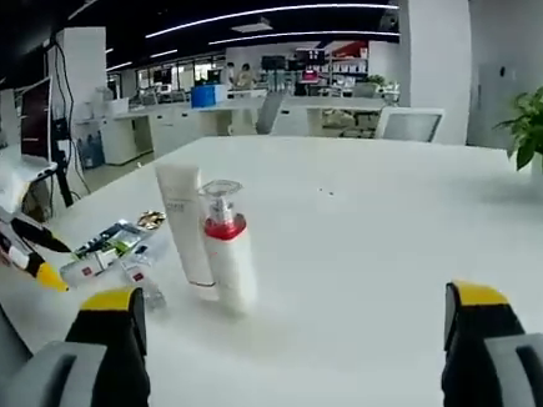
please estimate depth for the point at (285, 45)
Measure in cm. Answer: 482.9 centimeters.
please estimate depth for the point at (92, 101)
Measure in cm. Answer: 321.3 centimeters.
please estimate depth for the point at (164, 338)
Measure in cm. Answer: 27.2 centimeters.
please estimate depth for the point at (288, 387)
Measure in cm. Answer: 21.5 centimeters.
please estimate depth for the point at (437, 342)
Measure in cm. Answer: 22.5 centimeters.
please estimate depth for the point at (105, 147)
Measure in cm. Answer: 337.3 centimeters.
